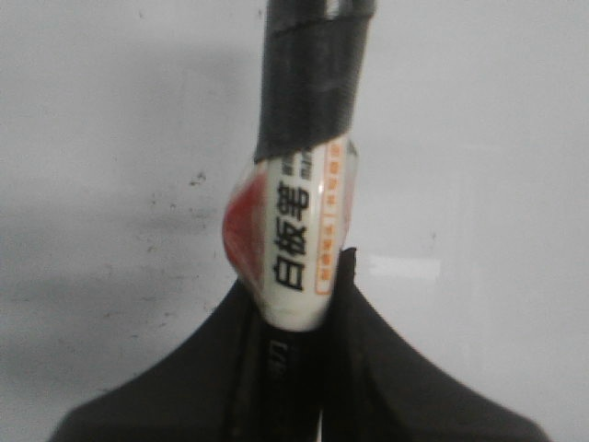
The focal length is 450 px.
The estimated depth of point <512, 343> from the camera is 24.1cm.
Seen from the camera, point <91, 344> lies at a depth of 22.4cm.
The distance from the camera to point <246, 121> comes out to 16.8cm.
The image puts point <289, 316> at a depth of 9.6cm.
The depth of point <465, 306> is 22.5cm.
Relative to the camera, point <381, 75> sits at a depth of 16.3cm.
